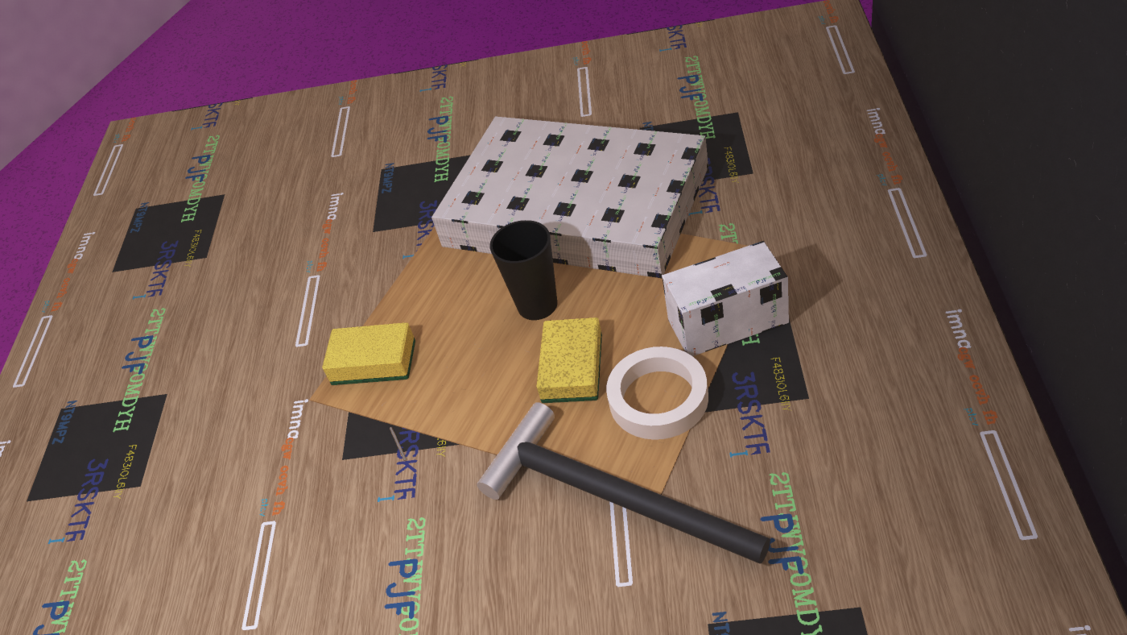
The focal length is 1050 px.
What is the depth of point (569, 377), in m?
1.120
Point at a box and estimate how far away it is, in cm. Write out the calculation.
Pixel: (578, 192)
Edges: (458, 174), (690, 208)
Size in pixels = sqrt((690 - 458)^2 + (208 - 174)^2) = 234 px
Physical size: about 30.3 cm
Distance = focal length * physical size / size in pixels = 1050 * 30.3 / 234 = 136.0 cm
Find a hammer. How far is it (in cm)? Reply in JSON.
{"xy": [611, 488], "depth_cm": 102.3}
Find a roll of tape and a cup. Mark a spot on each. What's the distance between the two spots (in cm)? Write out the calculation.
Roll of tape: pixel (662, 421), depth: about 106.7 cm
Cup: pixel (530, 273), depth: about 116.0 cm
Gap in the image plane: about 20.7 cm
Depth gap = 116.0 - 106.7 = 9.3 cm
Distance = sqrt(gap in the image plane^2 + depth gap^2) = sqrt(20.7^2 + 9.3^2) = 22.7 cm
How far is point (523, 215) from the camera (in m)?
1.276
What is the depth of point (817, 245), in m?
1.233
